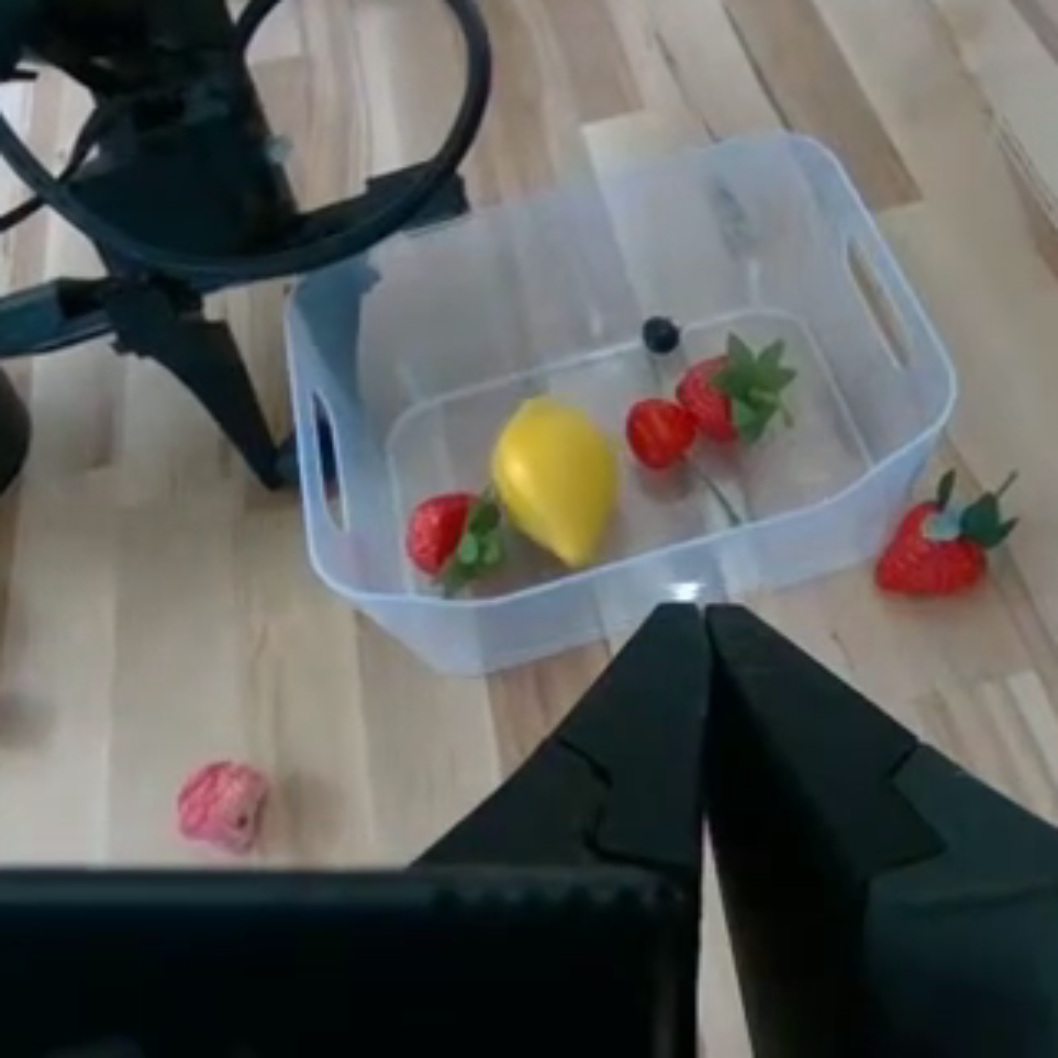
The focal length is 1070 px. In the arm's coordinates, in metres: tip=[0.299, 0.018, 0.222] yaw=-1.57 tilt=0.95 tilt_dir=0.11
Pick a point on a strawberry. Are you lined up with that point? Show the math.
Strawberry: at (944, 542)
Where the gripper would land if lowered straight down: (780, 996)
Error right in the image ≈ 0.064 m
Error up in the image ≈ 0.132 m
Image right, in the arm's axes = (cos(yaw), sin(yaw)) = (cos(-1.57), sin(-1.57)) = (0.001, -1.000)
Image up, in the arm's axes = (-sin(yaw), cos(yaw)) = (1.000, 0.001)
Move = error right × image right + error up × image up = 0.064 × (0.001, -1.000) + 0.132 × (1.000, 0.001) = (0.132, -0.064) m
Goal = tip + move = (0.299, 0.018) + (0.132, -0.064) = (0.431, -0.046) m
Length of the move = √(0.132² + (-0.064)²) = 0.147 m
Lined up (within 0.02 m)? 0.147 ≥ 0.02, so no
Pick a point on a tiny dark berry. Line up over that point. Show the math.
Tiny dark berry: at (664, 341)
Where the gripper would land if lowered straight down: (780, 996)
Error right in the image ≈ -0.027 m
Error up in the image ≈ 0.229 m
Image right, in the arm's axes = (cos(yaw), sin(yaw)) = (cos(-1.57), sin(-1.57)) = (0.001, -1.000)
Image up, in the arm's axes = (-sin(yaw), cos(yaw)) = (1.000, 0.001)
Move = error right × image right + error up × image up = -0.027 × (0.001, -1.000) + 0.229 × (1.000, 0.001) = (0.229, 0.027) m
Goal = tip + move = (0.299, 0.018) + (0.229, 0.027) = (0.528, 0.045) m
Length of the move = √(0.229² + 0.027²) = 0.231 m
Lined up before moving (within 0.02 m)? 0.231 ≥ 0.02, so no
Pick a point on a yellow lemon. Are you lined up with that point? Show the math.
Yellow lemon: at (558, 482)
Where the gripper would land if lowered straight down: (780, 996)
Error right in the image ≈ -0.061 m
Error up in the image ≈ 0.153 m
Image right, in the arm's axes = (cos(yaw), sin(yaw)) = (cos(-1.57), sin(-1.57)) = (0.001, -1.000)
Image up, in the arm's axes = (-sin(yaw), cos(yaw)) = (1.000, 0.001)
Move = error right × image right + error up × image up = -0.061 × (0.001, -1.000) + 0.153 × (1.000, 0.001) = (0.153, 0.061) m
Goal = tip + move = (0.299, 0.018) + (0.153, 0.061) = (0.452, 0.079) m
Length of the move = √(0.153² + 0.061²) = 0.165 m
Lined up (within 0.02 m)? 0.165 ≥ 0.02, so no
